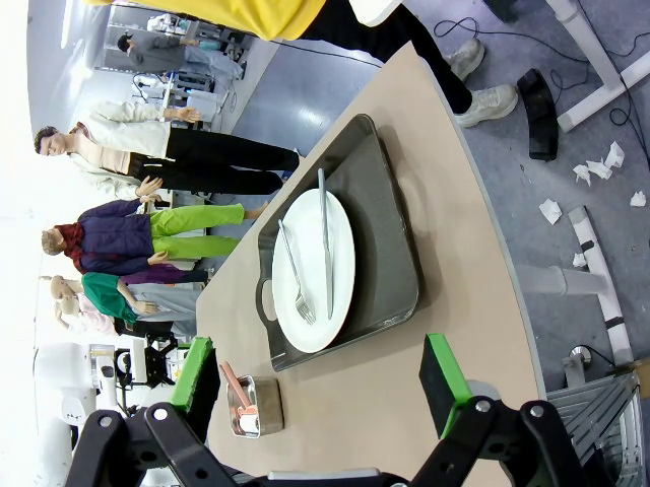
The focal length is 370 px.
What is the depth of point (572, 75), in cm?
99.0
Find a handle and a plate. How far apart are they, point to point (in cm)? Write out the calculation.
Handle: pixel (280, 223), depth ≈ 66.3 cm
Plate: pixel (303, 227), depth ≈ 62.1 cm
Difference across the image ≈ 4.4 cm
Depth difference = 66.3 − 62.1 = 4.2 cm
Total distance = √(difference across the image² + depth difference²) = √(4.4² + 4.2²) = 6.1 cm
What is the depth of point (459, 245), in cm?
36.7
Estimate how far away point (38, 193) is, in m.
4.04
